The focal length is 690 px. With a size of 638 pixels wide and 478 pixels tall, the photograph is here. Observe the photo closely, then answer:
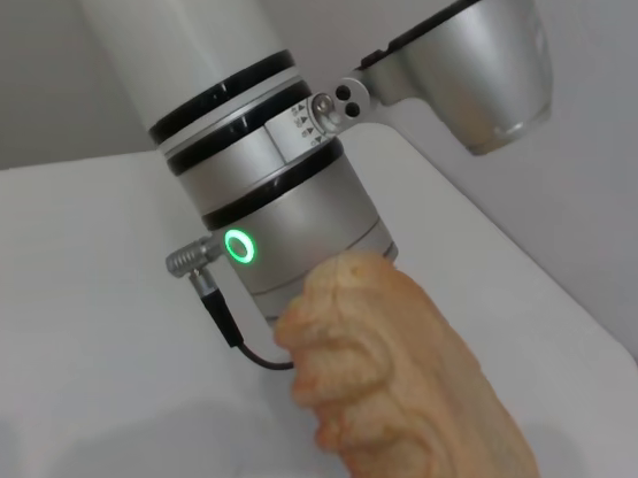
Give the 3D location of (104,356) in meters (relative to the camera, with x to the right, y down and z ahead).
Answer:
(-0.142, 0.078, 0.460)

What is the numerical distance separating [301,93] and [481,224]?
1.253 ft

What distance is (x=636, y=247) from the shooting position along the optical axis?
0.49 meters

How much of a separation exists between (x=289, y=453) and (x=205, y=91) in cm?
24.6

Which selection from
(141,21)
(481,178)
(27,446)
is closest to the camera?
(141,21)

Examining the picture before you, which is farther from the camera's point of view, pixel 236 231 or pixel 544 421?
pixel 544 421

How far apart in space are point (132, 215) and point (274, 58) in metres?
0.35

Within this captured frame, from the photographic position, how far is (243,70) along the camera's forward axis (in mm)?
259

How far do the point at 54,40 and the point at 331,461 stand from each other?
66.5cm

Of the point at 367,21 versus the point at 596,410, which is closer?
the point at 596,410

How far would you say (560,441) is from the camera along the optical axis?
1.444 ft

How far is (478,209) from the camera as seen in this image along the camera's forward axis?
2.094ft

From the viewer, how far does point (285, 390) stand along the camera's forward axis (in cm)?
45.7

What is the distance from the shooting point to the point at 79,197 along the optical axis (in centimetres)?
59.7

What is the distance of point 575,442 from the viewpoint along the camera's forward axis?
0.44m

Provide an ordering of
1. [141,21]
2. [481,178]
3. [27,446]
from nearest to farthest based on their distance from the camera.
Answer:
[141,21] → [27,446] → [481,178]

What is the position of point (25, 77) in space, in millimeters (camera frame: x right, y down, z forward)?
(-369, -203, 885)

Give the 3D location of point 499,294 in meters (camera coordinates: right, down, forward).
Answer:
(0.141, 0.044, 0.547)

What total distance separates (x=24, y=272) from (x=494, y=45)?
40.1 centimetres

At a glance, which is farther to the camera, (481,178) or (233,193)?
(481,178)

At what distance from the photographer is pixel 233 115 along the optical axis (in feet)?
0.85

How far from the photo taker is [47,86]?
901 millimetres

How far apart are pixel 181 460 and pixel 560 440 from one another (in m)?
0.23
